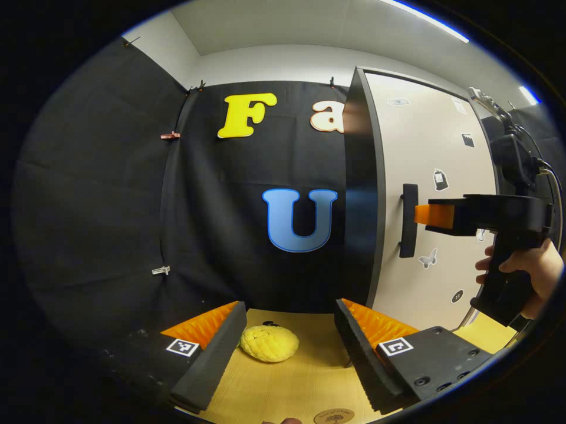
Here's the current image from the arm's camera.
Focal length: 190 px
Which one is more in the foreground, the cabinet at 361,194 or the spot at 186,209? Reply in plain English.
Of the cabinet at 361,194 and the spot at 186,209, the lower depth value goes to the cabinet at 361,194.
